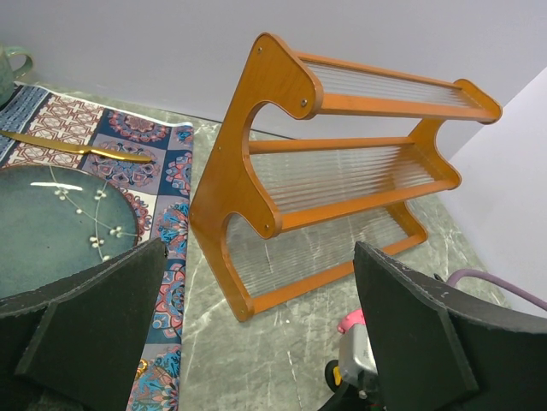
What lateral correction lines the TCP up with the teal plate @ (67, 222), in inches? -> 10.4 to the left
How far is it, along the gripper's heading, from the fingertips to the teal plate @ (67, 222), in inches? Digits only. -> 7.0
